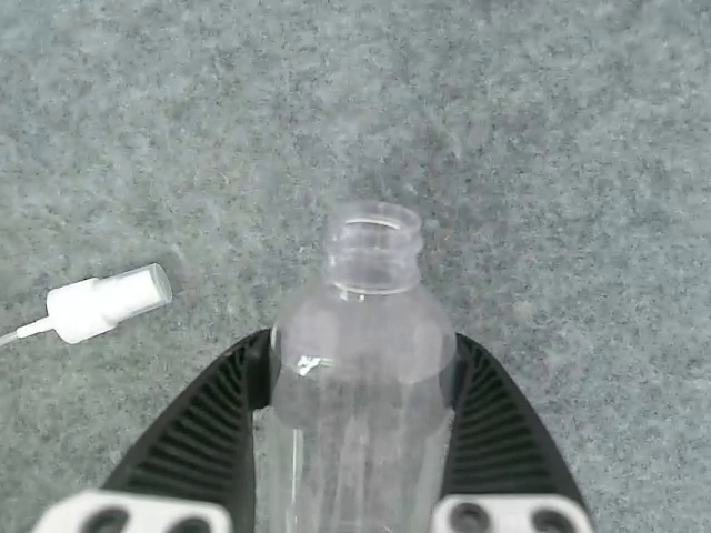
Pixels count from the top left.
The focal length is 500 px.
[INFO] the spot at (x=224, y=416) vs the spot at (x=209, y=218) closest: The spot at (x=224, y=416)
[INFO] viewer distance to the spot at (x=39, y=47): 229 millimeters
[INFO] distance from camera to the spot at (x=521, y=88): 231 millimeters
[INFO] the spot at (x=572, y=34) camera range: 235 millimeters
[INFO] the spot at (x=554, y=43) distance from lens: 234 millimeters
[INFO] the spot at (x=232, y=61) depth (from camera): 230 millimeters
[INFO] Distance (the spot at (x=39, y=47), the spot at (x=224, y=416)): 220 millimeters
